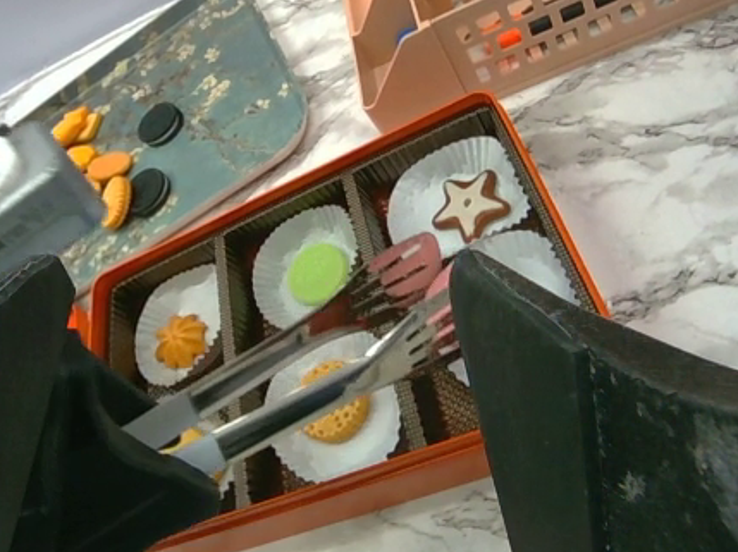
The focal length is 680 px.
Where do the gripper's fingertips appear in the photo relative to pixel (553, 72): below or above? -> below
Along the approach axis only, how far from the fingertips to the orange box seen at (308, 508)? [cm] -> 1.4 cm
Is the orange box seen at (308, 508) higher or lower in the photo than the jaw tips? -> lower
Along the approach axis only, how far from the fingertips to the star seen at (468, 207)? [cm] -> 18.2 cm
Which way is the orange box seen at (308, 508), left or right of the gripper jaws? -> right
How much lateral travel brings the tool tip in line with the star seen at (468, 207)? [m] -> right by 0.127 m
